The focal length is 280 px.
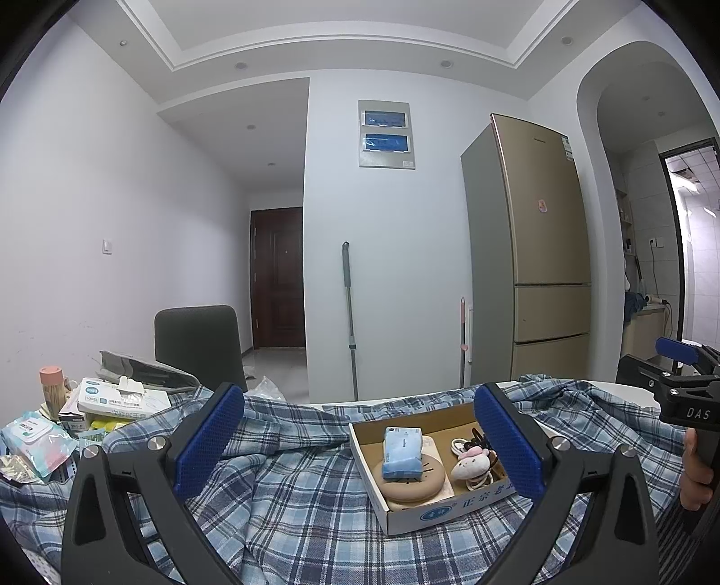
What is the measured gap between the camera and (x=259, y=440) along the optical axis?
306mm

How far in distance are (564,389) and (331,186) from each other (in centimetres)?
145.4

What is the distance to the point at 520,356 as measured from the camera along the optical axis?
104.6 centimetres

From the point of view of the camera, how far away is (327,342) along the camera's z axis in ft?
4.90

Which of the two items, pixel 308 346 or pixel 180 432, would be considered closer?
pixel 180 432

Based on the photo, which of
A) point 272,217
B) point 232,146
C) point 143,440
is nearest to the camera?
point 143,440

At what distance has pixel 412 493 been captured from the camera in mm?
224

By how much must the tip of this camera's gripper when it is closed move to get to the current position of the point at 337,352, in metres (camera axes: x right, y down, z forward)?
(-0.123, 0.229, 1.367)

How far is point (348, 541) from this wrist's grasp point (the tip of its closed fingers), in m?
0.19

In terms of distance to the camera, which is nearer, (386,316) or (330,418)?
(330,418)

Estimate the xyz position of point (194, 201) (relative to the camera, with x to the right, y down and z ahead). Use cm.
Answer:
(-167.2, -103.7, 229.7)

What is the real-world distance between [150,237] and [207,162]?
133.9 centimetres

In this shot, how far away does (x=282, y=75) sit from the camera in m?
1.38

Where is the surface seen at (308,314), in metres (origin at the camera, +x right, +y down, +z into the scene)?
(-0.281, 0.057, 1.484)

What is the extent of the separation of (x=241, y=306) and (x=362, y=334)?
2802 millimetres

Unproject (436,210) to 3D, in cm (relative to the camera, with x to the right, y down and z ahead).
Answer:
(44.1, -53.7, 149.2)

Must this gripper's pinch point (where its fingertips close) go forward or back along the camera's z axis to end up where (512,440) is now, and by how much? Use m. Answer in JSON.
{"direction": "back", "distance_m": 0.059}

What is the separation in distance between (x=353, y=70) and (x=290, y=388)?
2804mm

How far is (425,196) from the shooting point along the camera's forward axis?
1.49 meters

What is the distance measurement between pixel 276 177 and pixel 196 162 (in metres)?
1.38

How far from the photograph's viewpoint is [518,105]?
149.5 centimetres

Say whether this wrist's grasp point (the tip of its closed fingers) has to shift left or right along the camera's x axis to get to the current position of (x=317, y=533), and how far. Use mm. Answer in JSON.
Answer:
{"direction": "left", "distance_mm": 40}

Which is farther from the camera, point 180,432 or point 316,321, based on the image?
point 316,321

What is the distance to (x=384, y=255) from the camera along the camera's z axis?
1.49 m

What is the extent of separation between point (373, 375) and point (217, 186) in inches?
111.08

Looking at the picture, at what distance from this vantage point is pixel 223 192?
2971mm

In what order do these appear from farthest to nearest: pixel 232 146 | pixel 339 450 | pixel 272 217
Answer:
pixel 272 217
pixel 232 146
pixel 339 450
